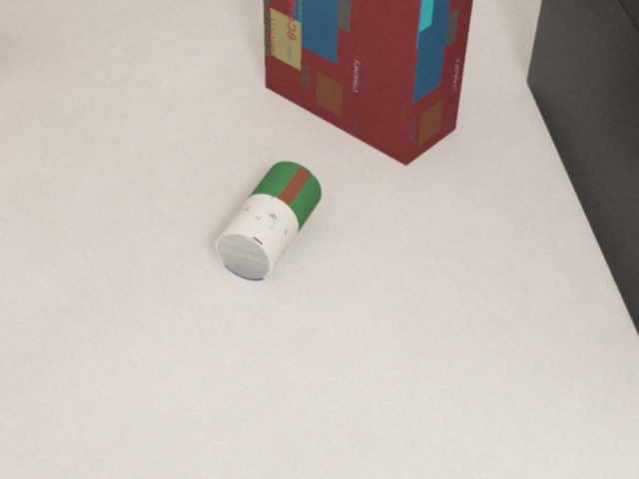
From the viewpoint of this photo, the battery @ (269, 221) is 414 mm away.
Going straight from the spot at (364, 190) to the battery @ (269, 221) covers 69 mm.
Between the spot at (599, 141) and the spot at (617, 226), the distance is 39 mm.
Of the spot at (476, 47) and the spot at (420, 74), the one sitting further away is the spot at (476, 47).
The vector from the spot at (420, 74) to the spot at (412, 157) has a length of 47 mm.
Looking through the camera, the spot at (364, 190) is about 466 mm away.
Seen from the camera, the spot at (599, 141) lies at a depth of 432 mm.
